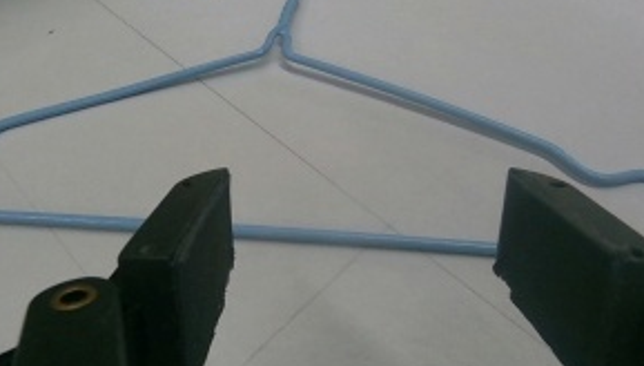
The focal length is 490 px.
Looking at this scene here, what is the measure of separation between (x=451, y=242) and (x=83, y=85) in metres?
0.19

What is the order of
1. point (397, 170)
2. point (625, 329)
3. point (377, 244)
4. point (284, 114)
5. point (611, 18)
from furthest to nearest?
1. point (611, 18)
2. point (284, 114)
3. point (397, 170)
4. point (377, 244)
5. point (625, 329)

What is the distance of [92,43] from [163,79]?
0.06m

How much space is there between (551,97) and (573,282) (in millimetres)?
166

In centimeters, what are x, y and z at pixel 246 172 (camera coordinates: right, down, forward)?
(-3.2, -0.4, 20.2)

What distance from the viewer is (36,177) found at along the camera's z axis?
0.671 ft

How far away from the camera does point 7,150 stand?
0.21 meters

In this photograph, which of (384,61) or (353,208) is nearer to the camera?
(353,208)

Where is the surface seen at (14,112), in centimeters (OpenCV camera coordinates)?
(-14.5, -3.3, 22.7)

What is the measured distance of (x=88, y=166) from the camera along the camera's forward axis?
20.7cm

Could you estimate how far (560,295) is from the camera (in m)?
0.08

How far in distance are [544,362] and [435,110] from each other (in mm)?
112

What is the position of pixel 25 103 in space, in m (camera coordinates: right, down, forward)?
(-0.142, -0.038, 0.231)

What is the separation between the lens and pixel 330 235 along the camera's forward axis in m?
0.18

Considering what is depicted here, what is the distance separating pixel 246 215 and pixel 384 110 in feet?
0.26

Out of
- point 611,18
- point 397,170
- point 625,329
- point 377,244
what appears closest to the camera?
point 625,329

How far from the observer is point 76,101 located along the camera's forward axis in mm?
226

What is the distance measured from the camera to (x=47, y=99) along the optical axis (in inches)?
9.12

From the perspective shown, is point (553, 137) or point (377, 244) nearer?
point (377, 244)

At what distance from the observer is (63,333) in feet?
0.19

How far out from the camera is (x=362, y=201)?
19.1 centimetres

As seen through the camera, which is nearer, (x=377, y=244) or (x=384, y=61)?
(x=377, y=244)

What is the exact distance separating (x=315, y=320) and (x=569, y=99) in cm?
15.2
